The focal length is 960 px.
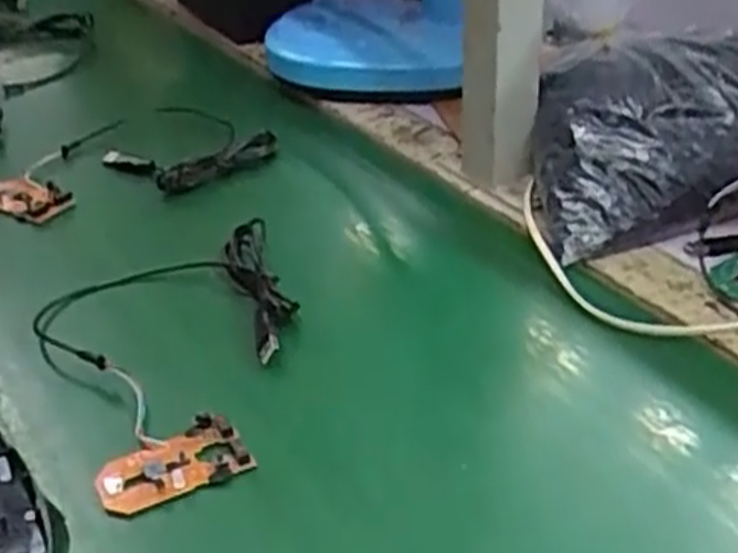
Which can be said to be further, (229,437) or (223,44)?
(223,44)

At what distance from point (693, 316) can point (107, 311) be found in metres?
0.34

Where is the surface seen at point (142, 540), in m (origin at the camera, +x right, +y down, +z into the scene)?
(-0.099, 0.115, 0.427)

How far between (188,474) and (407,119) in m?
0.43

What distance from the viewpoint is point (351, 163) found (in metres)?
0.76

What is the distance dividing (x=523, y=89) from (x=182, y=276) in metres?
0.26

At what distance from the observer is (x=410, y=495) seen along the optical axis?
1.431 ft

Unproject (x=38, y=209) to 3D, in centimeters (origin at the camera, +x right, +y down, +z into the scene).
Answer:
(-23.0, -4.7, 68.0)

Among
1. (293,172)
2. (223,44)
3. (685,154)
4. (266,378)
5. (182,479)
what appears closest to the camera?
(182,479)

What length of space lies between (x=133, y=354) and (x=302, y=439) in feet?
0.36

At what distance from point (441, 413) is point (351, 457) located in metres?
0.05

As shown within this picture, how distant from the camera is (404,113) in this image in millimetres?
812

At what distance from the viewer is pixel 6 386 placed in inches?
21.43

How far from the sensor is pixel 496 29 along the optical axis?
600 mm

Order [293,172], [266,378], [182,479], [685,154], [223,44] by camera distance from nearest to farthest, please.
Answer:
[182,479], [266,378], [685,154], [293,172], [223,44]

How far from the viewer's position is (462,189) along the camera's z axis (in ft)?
2.28

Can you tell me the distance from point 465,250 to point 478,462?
223mm

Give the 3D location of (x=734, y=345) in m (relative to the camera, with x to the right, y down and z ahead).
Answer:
(0.196, 0.037, 0.512)

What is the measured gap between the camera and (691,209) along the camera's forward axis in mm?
607

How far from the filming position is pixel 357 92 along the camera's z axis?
81.0cm

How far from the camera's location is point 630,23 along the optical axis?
739mm

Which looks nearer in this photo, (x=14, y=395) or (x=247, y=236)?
(x=14, y=395)
